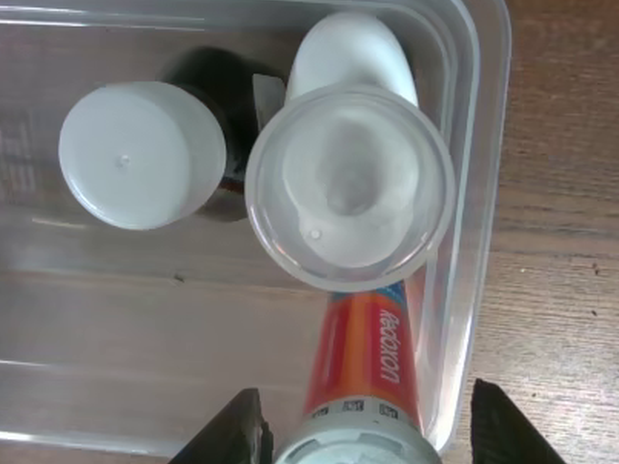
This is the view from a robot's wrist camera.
> I need the actual distance from the spot at pixel <117, 13> to the spot at pixel <23, 435>, not the on-screen one.
22.7 cm
> the depth at the spot at pixel <350, 438>?
8.0 cm
> Tell me if the spot at pixel <189, 371> is farther away than the spot at pixel <117, 13>. Answer yes or no.
yes
> Where along the depth axis is the spot at pixel <23, 435>, counting from the camera?
28.2 cm
